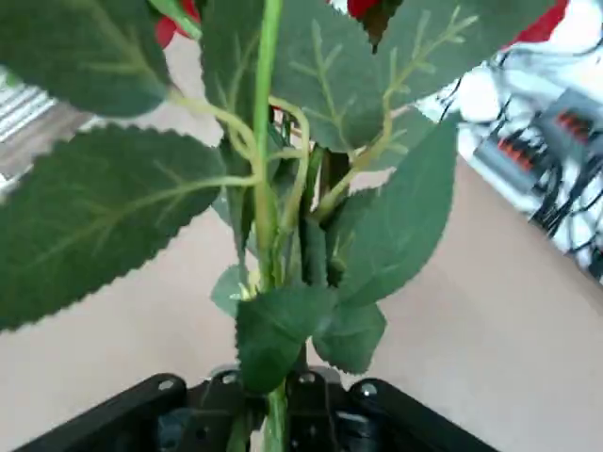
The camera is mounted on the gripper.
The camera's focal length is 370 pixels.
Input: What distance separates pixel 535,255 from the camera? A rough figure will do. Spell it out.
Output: fifty-two centimetres
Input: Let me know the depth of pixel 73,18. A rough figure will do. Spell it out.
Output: eight centimetres
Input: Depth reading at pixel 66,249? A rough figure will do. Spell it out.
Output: eight centimetres
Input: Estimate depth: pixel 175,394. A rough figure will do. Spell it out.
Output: ten centimetres
